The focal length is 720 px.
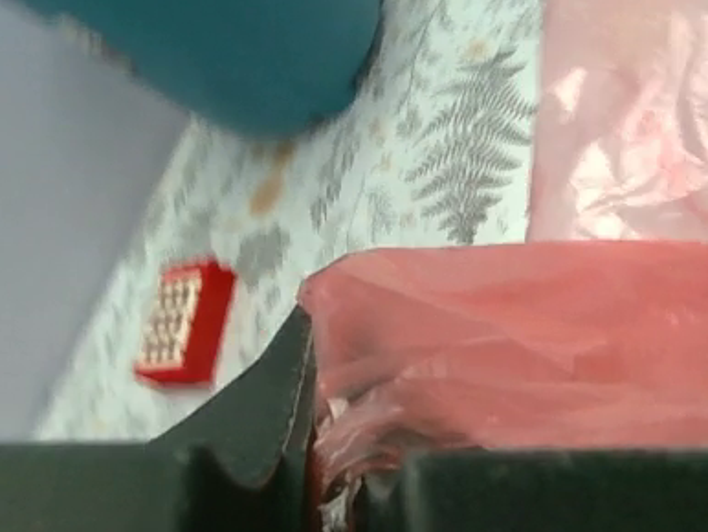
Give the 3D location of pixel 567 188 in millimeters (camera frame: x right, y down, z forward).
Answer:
(121, -44, 409)

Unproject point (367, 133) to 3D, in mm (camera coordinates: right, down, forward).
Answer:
(11, -106, 572)

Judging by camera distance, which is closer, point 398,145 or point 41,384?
point 398,145

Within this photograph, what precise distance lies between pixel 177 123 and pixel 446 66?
344 millimetres

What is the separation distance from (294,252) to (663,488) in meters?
0.540

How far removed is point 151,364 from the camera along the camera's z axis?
57.0 centimetres

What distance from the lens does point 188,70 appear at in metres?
0.533

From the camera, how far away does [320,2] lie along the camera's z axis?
544mm

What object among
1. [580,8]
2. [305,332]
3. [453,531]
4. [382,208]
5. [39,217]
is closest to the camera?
[453,531]

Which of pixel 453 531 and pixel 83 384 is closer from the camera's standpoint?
pixel 453 531

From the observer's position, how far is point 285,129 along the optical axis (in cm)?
60.3

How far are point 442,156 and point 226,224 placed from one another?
0.230m

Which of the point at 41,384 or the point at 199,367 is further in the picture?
the point at 41,384

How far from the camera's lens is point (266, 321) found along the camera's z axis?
0.549 m

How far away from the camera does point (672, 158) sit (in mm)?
364

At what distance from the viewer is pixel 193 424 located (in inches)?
3.40

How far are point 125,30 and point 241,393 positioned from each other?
46.0 cm

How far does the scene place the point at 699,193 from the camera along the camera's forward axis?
338mm

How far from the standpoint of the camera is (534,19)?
1.660 ft

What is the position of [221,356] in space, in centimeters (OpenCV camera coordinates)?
(-10.5, 7.1, 57.0)

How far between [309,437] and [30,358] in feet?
2.244

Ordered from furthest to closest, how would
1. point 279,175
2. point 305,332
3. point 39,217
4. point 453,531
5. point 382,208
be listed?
point 39,217, point 279,175, point 382,208, point 305,332, point 453,531

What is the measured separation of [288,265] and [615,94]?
0.271 metres
